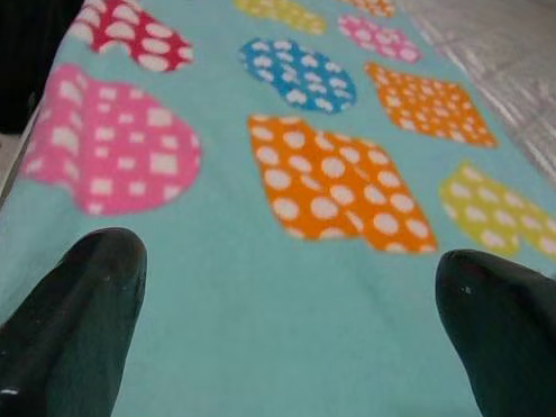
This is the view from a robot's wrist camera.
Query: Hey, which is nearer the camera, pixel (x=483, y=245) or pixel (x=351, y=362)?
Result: Pixel (x=351, y=362).
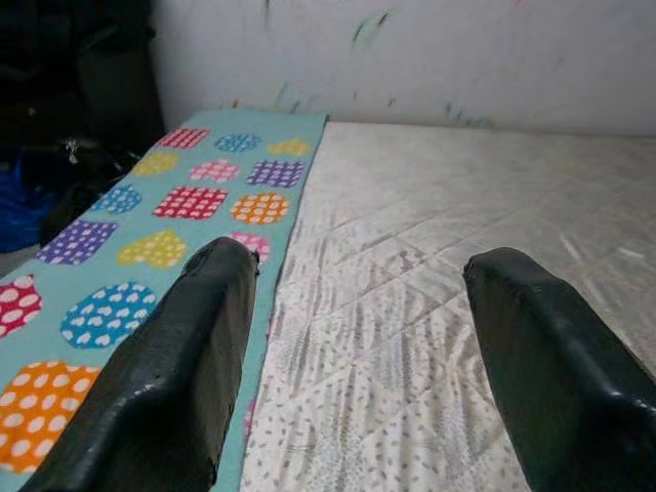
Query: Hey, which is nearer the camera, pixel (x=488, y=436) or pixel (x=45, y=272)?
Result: Pixel (x=488, y=436).
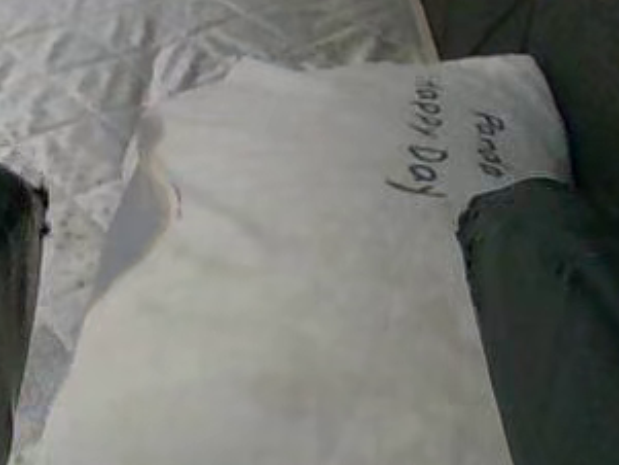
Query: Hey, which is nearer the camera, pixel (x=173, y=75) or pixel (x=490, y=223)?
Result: Pixel (x=490, y=223).
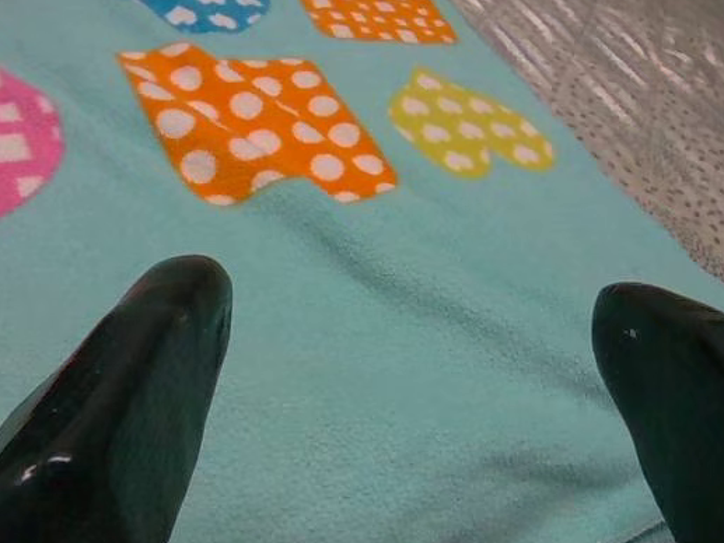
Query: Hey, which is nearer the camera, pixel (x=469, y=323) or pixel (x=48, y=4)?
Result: Pixel (x=469, y=323).
